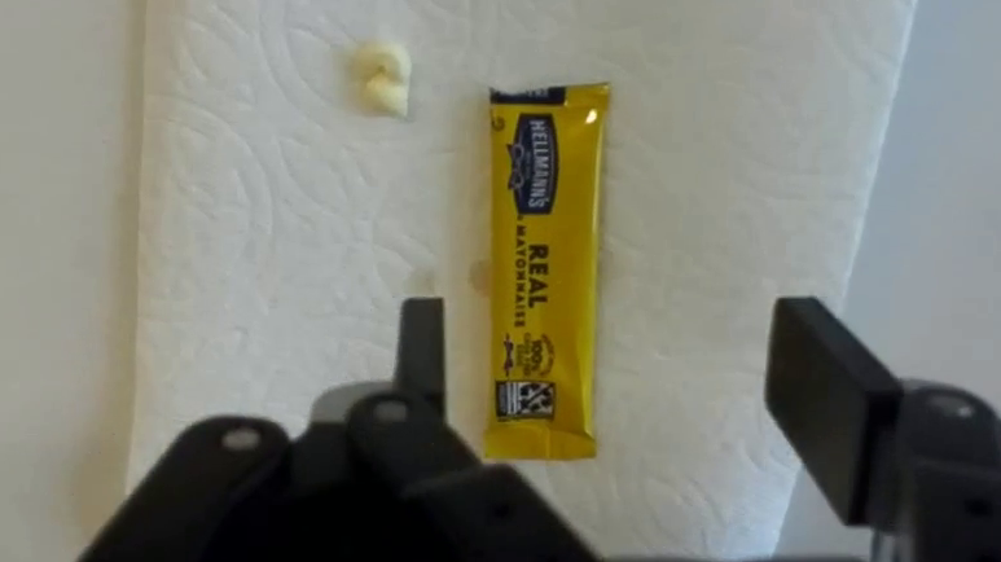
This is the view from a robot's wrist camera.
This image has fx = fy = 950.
Ignore everything else; how wide is the yellow packet @ 545,119? Measure in centimeters. Round it. Format: JSON
Answer: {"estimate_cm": 3}
What's the overall length of the yellow packet @ 545,119? Measure in centimeters. Round it. Format: JSON
Answer: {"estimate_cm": 10}
